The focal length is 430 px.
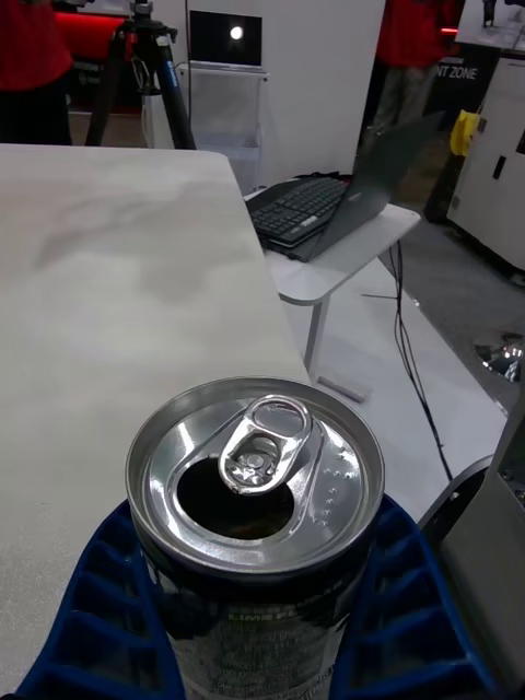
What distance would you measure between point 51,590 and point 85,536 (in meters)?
0.023

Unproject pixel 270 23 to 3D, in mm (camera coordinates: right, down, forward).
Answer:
(47, -1611, 2085)

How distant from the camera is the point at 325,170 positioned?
8.477ft

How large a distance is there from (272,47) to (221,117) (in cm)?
41.6

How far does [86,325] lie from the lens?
29.9 cm

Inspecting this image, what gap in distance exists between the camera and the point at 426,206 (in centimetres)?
284.8

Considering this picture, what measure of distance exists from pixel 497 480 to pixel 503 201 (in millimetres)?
2361

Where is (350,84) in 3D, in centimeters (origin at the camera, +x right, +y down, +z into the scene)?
(49.3, -147.5, 234.9)

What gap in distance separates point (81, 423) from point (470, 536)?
292mm

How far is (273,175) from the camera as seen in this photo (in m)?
2.516

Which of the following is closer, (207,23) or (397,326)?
(397,326)

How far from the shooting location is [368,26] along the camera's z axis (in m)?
2.208

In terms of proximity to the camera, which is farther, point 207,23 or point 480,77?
point 480,77

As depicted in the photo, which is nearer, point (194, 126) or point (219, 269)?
point (219, 269)

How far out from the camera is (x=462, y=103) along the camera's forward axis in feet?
12.332

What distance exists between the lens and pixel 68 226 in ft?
1.402

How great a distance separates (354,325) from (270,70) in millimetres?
1443

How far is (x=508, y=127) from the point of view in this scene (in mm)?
2103

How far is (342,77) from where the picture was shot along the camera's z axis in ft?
7.598

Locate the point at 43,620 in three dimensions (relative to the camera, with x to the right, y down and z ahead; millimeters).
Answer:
(-79, 97, 154)

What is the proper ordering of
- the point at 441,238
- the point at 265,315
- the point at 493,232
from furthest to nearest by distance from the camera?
the point at 441,238 > the point at 493,232 > the point at 265,315

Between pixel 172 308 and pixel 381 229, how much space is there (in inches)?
29.64

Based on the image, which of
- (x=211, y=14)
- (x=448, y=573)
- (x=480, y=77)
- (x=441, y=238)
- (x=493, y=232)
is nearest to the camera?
(x=448, y=573)
